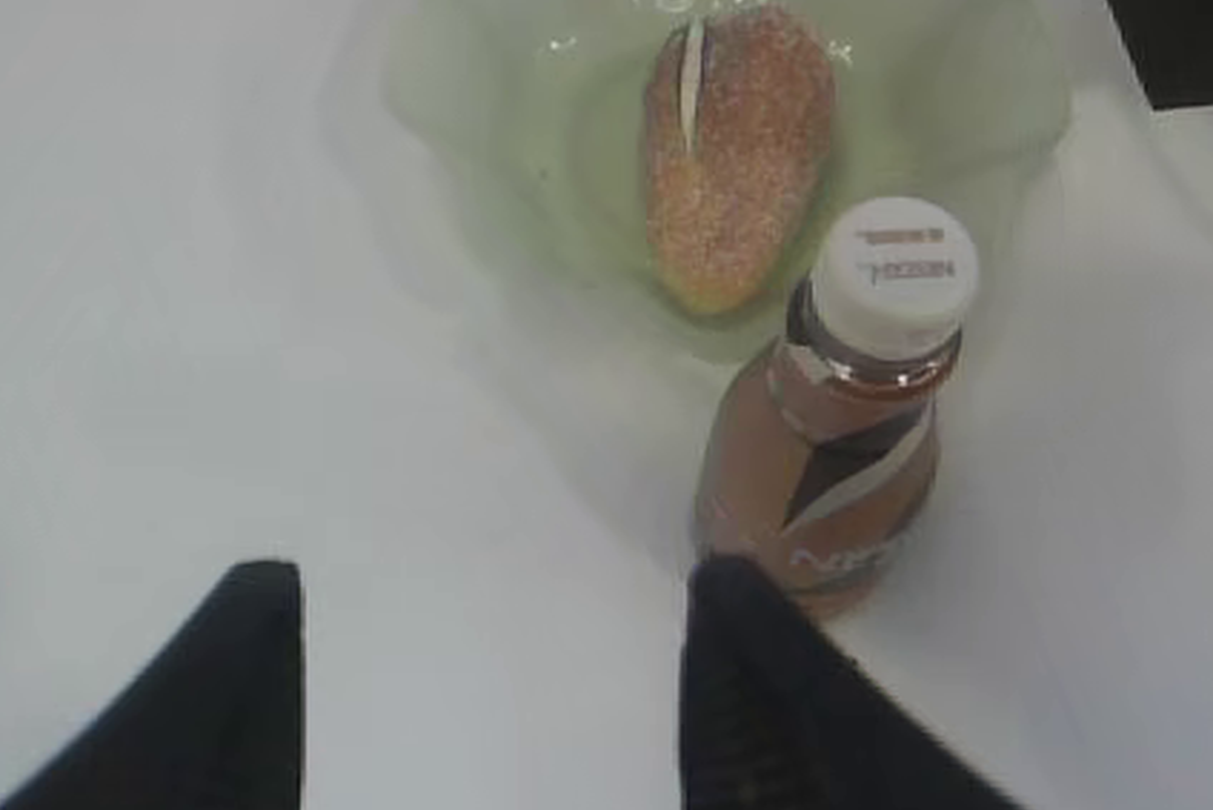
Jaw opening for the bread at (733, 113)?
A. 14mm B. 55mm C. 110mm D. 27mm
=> B. 55mm
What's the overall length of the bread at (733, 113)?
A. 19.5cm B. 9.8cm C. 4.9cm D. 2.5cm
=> B. 9.8cm
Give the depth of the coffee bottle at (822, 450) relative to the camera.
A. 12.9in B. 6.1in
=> A. 12.9in
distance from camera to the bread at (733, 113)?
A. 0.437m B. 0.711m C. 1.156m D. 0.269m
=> A. 0.437m
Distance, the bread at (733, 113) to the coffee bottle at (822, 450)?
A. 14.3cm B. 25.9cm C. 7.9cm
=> A. 14.3cm
